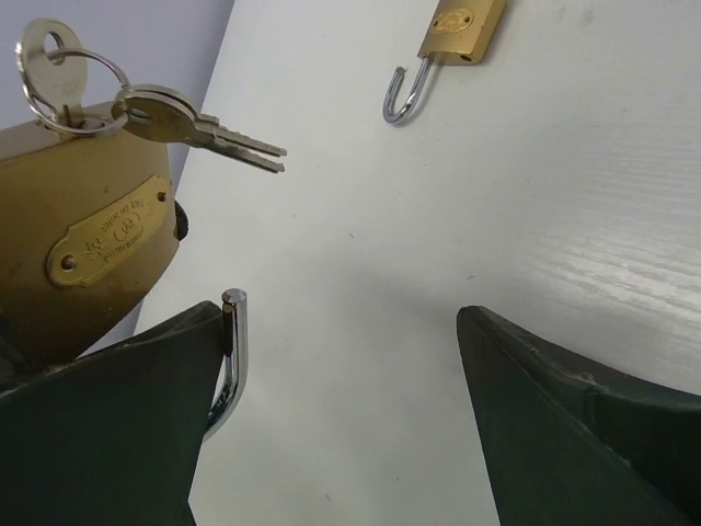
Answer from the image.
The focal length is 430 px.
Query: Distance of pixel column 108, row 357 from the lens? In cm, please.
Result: approx. 9 cm
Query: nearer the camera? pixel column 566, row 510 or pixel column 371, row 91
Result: pixel column 566, row 510
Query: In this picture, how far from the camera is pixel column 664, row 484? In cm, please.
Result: approx. 6 cm
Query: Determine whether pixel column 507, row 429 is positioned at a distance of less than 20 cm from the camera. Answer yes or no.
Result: yes
